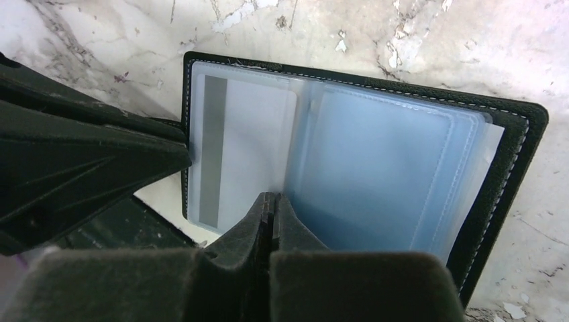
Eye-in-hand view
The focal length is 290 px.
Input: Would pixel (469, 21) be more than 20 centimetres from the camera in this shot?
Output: No.
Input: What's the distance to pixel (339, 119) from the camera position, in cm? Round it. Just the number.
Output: 13
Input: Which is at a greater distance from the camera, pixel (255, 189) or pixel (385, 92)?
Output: pixel (255, 189)
